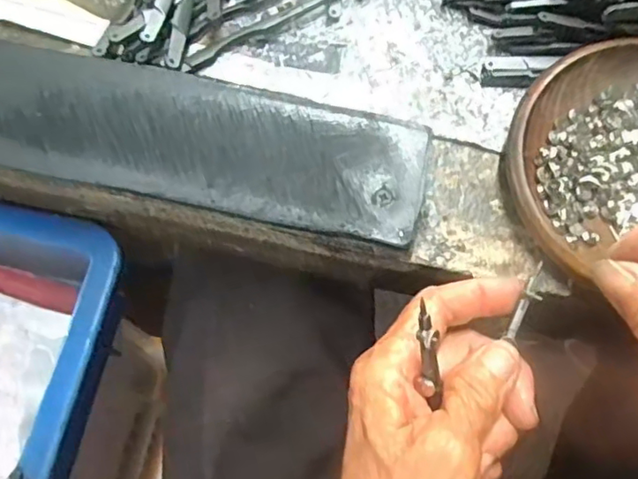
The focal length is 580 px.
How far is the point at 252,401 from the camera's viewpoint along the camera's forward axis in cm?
28.9

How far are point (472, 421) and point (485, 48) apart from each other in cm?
17.6

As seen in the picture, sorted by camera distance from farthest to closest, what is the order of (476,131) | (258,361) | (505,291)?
(258,361)
(476,131)
(505,291)

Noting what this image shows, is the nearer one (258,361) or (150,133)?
(150,133)

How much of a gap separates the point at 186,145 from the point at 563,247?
15.9 cm

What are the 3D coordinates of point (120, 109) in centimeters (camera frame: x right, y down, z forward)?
(-8.7, -5.7, 25.4)

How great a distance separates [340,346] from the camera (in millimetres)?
301

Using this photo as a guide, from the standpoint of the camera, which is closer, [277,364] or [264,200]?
[264,200]

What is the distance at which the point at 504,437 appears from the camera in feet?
0.727

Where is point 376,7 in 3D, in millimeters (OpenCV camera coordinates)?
(28, -114, 288)

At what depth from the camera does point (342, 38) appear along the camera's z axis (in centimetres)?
28.2

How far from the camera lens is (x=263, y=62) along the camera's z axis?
277mm

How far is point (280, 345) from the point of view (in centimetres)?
29.9

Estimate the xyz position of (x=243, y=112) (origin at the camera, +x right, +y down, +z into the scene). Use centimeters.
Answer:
(-3.3, -5.5, 25.3)

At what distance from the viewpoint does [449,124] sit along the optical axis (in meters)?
0.267

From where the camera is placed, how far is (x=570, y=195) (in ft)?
0.802

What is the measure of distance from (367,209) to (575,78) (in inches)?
4.31

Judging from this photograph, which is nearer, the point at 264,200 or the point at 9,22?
the point at 264,200

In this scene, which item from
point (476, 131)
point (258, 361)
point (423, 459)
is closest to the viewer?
point (423, 459)

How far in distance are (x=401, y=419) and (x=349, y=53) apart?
17.0cm

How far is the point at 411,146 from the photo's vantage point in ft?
0.826

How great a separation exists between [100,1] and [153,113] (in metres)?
0.079

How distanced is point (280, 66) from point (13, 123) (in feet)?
0.397
